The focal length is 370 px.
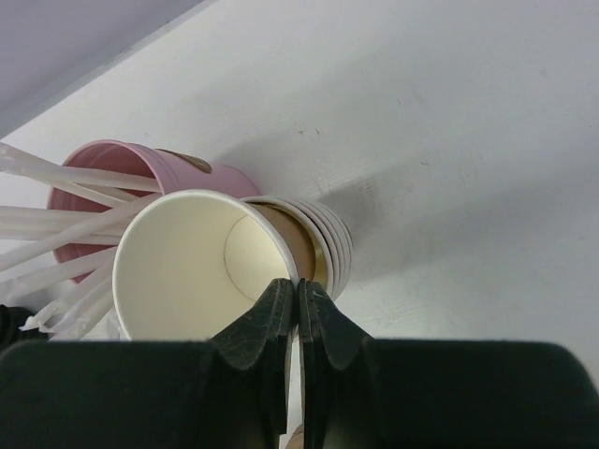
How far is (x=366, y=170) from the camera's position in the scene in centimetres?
34.5

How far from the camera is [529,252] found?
30.8 centimetres

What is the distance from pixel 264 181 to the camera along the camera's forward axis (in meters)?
0.374

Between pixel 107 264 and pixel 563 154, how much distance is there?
36.1 cm

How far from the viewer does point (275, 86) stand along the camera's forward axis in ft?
1.207

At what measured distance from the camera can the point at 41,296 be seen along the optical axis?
1.528 feet

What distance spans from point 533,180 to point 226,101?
0.975 feet

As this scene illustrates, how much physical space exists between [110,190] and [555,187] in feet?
1.166

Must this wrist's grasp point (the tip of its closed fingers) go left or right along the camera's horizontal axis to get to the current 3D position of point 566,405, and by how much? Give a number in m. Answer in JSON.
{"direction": "right", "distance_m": 0.024}

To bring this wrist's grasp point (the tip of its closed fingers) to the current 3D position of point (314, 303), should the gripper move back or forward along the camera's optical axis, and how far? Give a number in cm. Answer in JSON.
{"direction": "back", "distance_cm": 4.0}

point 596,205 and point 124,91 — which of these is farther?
point 124,91

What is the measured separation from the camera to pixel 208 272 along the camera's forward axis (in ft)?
0.707

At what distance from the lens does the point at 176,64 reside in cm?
40.0

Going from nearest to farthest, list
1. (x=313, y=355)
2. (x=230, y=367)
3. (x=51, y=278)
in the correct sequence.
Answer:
(x=230, y=367)
(x=313, y=355)
(x=51, y=278)

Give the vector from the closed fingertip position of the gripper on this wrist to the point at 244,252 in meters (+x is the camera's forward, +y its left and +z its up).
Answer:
(0.078, 0.030, 0.001)

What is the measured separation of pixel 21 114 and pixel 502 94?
0.560 metres

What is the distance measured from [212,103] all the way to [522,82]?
29.0 centimetres

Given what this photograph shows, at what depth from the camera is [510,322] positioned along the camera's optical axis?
1.031 ft

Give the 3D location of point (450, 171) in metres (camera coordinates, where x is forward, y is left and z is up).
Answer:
(0.324, -0.135, 0.045)

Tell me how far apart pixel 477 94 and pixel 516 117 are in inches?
1.47

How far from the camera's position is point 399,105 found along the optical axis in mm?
335

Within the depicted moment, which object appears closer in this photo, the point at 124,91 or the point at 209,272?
the point at 209,272

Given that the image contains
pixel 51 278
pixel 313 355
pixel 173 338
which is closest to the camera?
pixel 313 355

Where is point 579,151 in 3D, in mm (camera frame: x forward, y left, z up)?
(295, -229, 59)

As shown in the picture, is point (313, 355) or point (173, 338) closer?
point (313, 355)

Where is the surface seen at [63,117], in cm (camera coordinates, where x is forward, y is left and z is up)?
(44.8, 28.8, 13.0)

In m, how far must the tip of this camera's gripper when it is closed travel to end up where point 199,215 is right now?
0.061
